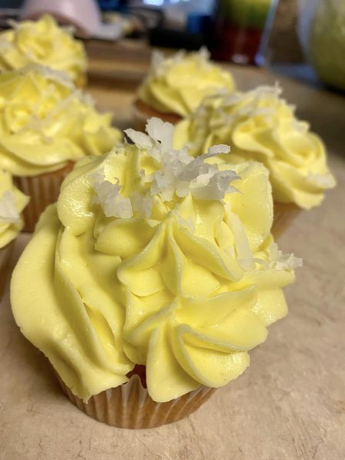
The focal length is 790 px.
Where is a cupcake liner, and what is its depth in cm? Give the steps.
Position in the image: (138, 405)
Opposite edges: (69, 398), (199, 405)
Size in pixels = sqrt((199 - 69)^2 + (405 - 398)^2) = 130 px
True size: about 4.6 cm
Depth = focal length * true size / size in pixels = 790 * 4.6 / 130 = 28.0 cm
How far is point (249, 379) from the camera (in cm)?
31.0
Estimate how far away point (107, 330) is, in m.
0.260
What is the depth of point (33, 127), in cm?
37.0
